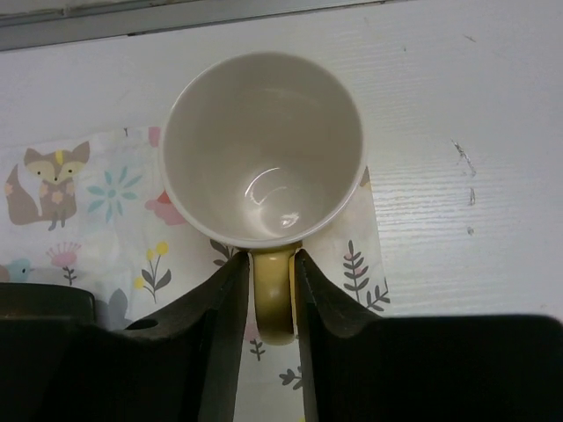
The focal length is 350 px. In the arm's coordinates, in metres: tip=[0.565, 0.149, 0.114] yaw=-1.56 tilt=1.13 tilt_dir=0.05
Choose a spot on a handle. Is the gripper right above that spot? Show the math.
Handle: at (273, 308)
Spot straight below the gripper: (271, 258)
Offset right in the image ≈ 0.003 m
Offset up in the image ≈ -0.021 m
Image right, in the arm's axes = (cos(yaw), sin(yaw)) = (cos(-1.56), sin(-1.56)) = (0.011, -1.000)
Image up, in the arm's axes = (-sin(yaw), cos(yaw)) = (1.000, 0.011)
Move = offset right * image right + offset up * image up = 0.003 * (0.011, -1.000) + (-0.021) * (1.000, 0.011) = (-0.021, -0.003) m
New position = tip + move = (0.565, 0.149) + (-0.021, -0.003) = (0.544, 0.146) m
Length of the move = sqrt((-0.021)^2 + (-0.003)^2) = 0.021 m
Lined up (within 0.02 m)? 0.021 >= 0.02, so no
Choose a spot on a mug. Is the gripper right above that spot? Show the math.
Mug: at (264, 149)
Spot straight below the gripper: (271, 258)
Offset right in the image ≈ -0.006 m
Offset up in the image ≈ 0.060 m
Image right, in the arm's axes = (cos(yaw), sin(yaw)) = (cos(-1.56), sin(-1.56)) = (0.011, -1.000)
Image up, in the arm's axes = (-sin(yaw), cos(yaw)) = (1.000, 0.011)
Move = offset right * image right + offset up * image up = -0.006 * (0.011, -1.000) + 0.060 * (1.000, 0.011) = (0.060, 0.007) m
New position = tip + move = (0.565, 0.149) + (0.060, 0.007) = (0.625, 0.156) m
Length of the move = sqrt(0.060^2 + 0.007^2) = 0.060 m
Lined up (within 0.02 m)? 0.060 >= 0.02, so no
